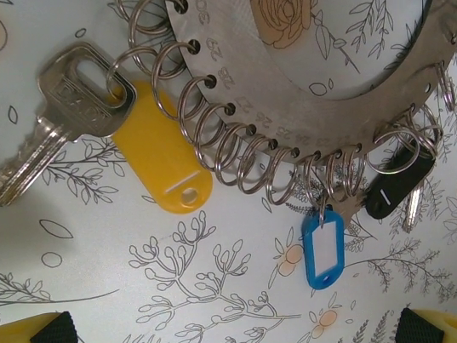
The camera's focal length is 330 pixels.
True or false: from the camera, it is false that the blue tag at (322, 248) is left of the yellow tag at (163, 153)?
true
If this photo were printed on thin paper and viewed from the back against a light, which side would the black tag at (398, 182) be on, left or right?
left
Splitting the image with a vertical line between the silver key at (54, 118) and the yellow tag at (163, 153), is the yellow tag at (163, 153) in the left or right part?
right
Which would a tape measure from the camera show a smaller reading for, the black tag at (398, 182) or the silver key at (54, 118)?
the silver key
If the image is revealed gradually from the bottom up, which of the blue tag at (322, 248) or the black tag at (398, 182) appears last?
the black tag
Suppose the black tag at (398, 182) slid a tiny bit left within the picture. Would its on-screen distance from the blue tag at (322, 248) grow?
no
